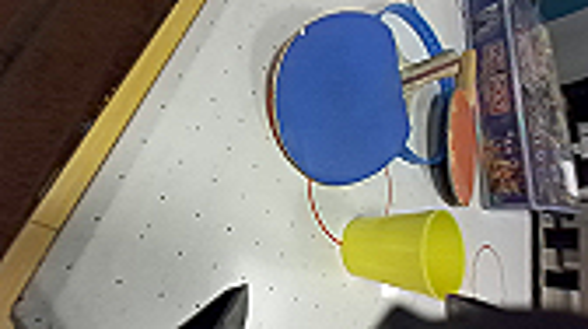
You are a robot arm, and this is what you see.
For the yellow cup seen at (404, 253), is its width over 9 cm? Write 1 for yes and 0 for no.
0
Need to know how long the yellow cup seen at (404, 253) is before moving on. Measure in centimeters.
10.7 cm, roughly.
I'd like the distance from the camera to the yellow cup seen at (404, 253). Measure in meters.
Depth: 0.245 m.
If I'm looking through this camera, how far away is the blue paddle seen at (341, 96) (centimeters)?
29.0 cm, roughly.
